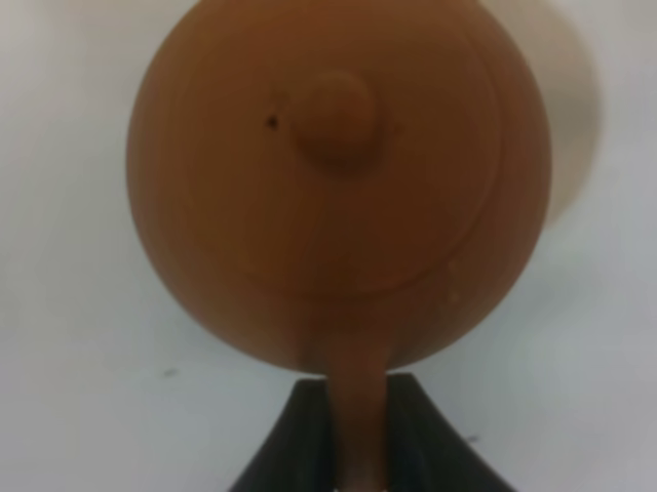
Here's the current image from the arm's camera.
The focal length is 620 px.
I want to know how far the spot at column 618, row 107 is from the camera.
28.4 cm
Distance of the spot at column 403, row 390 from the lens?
10.8 cm
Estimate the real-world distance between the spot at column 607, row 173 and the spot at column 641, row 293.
6.7 cm
